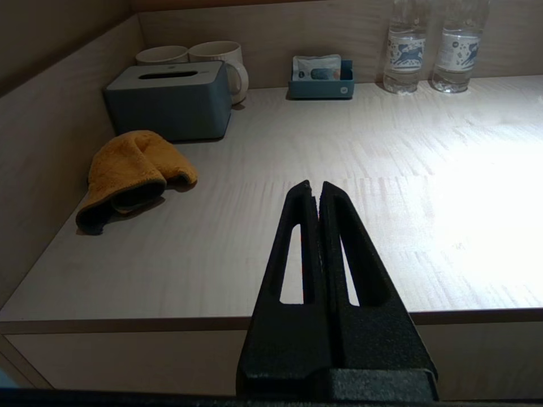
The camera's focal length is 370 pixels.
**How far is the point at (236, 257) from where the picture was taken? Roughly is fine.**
around 37 cm

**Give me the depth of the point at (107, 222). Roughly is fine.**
around 43 cm

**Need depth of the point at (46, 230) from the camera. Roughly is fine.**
around 41 cm

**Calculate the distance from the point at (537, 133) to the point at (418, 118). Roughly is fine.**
around 17 cm

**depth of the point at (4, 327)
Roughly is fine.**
around 34 cm

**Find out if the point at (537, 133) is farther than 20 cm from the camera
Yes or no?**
yes

